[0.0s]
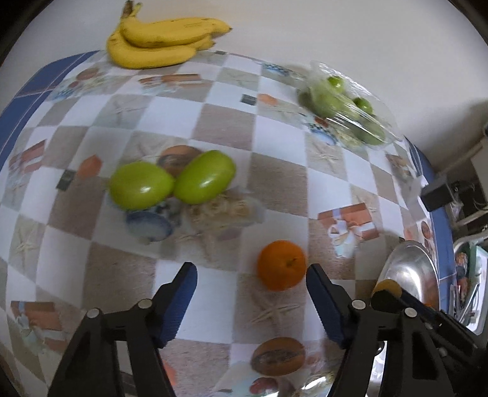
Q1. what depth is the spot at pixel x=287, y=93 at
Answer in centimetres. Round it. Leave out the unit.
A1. 27

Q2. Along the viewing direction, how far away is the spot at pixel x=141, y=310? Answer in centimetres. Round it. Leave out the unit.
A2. 6

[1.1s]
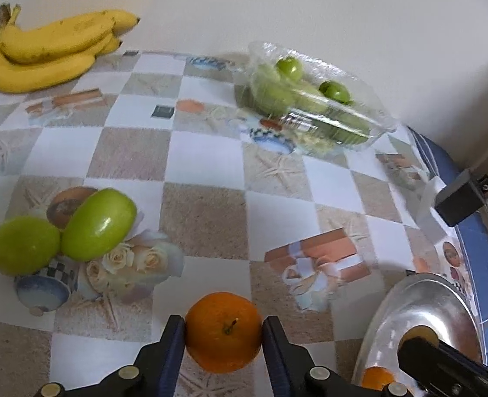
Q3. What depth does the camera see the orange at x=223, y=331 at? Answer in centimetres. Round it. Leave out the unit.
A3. 10

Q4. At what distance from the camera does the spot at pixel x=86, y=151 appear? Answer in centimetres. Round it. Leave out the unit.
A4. 20

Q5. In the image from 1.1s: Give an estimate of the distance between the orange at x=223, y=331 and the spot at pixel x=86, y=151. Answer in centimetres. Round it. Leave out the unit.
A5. 19

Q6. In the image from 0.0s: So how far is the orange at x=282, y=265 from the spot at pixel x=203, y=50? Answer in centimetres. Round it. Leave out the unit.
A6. 38

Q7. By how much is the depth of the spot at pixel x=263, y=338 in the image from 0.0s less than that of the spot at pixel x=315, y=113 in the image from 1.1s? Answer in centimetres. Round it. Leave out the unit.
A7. 15

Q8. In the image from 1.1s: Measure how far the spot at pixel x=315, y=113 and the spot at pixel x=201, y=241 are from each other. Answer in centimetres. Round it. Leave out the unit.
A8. 19

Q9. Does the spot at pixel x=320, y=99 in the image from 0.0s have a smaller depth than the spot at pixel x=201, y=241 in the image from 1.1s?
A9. No.

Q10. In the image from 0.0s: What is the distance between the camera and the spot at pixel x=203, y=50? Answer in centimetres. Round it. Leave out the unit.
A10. 29

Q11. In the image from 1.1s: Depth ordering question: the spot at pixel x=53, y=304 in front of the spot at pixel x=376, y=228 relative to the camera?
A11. Yes.

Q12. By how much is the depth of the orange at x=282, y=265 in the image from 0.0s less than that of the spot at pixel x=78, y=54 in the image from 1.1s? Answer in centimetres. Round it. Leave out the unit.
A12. 12

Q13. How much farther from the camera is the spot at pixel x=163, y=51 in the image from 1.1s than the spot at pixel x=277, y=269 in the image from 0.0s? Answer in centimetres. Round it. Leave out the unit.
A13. 22

